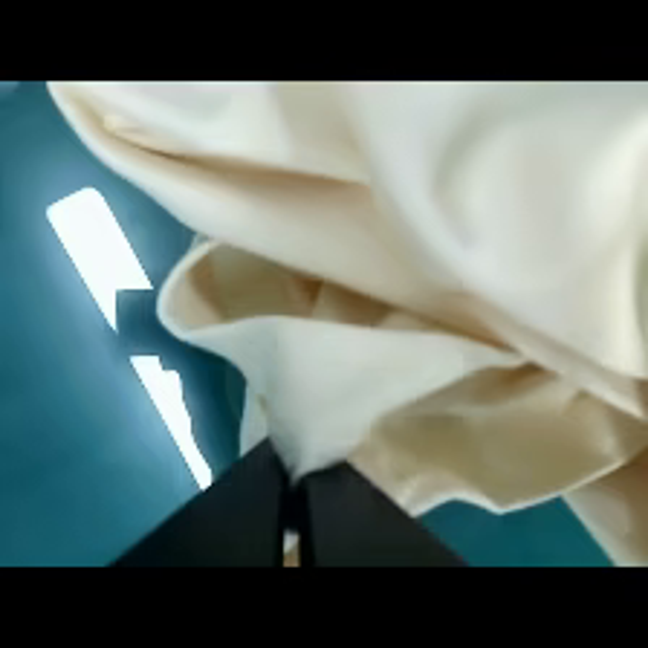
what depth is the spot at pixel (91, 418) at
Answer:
Approximately 23.0 centimetres.
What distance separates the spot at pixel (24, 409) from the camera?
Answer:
Approximately 22.7 centimetres.
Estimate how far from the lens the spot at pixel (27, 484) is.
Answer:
Approximately 23.3 centimetres.
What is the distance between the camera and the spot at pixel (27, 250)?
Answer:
Approximately 21.6 centimetres.
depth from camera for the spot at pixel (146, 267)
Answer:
Approximately 22.0 centimetres.
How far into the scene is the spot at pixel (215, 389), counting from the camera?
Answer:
Approximately 23.1 centimetres.
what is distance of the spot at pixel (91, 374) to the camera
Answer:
Approximately 22.7 centimetres.
